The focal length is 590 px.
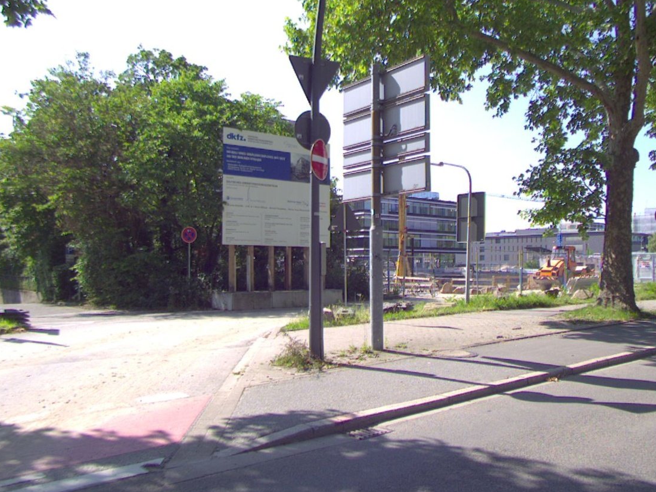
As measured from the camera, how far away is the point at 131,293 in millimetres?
23091

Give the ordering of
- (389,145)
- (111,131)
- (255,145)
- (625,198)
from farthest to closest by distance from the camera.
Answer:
(255,145)
(111,131)
(625,198)
(389,145)

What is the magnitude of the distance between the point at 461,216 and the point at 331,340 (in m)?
9.34

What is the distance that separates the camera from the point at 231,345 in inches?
422

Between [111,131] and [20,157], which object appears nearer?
[111,131]

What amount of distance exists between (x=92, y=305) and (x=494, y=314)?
17.1 meters

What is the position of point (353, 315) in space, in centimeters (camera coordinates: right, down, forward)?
(58, 159, 1392)

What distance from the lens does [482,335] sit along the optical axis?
11618 mm

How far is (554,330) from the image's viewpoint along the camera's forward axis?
40.8ft

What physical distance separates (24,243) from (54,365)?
1139 inches

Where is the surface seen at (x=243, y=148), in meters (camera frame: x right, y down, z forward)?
(-3.21, -3.59, 22.61)

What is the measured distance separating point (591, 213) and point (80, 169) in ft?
58.7

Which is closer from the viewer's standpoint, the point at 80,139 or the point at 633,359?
the point at 633,359

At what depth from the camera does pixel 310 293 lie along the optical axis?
2340cm

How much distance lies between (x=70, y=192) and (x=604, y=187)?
19.6 m

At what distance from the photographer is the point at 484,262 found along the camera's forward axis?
20.6 meters

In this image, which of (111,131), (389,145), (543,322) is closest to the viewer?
(389,145)

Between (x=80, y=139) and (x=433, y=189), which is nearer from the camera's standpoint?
(x=433, y=189)

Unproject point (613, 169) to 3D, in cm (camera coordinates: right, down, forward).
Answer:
(793, -204, 1650)

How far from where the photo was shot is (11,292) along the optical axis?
133 ft

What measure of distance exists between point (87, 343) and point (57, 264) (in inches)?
904

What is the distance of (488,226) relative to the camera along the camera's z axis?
716 inches

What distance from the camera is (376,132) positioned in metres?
9.96
